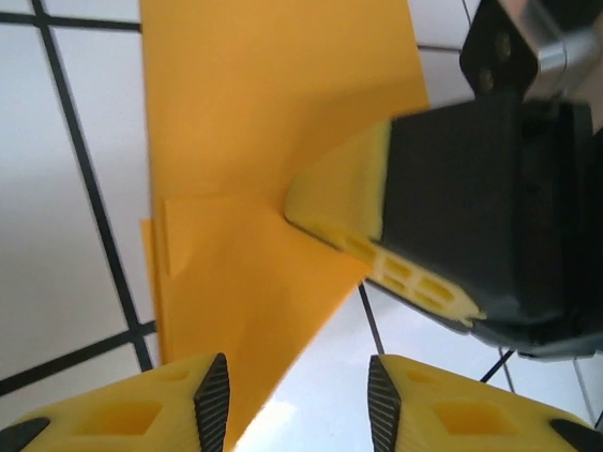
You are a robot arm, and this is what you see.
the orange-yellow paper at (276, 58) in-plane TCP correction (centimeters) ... 0.9 left and 5.3 up
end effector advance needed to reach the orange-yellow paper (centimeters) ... 13.0
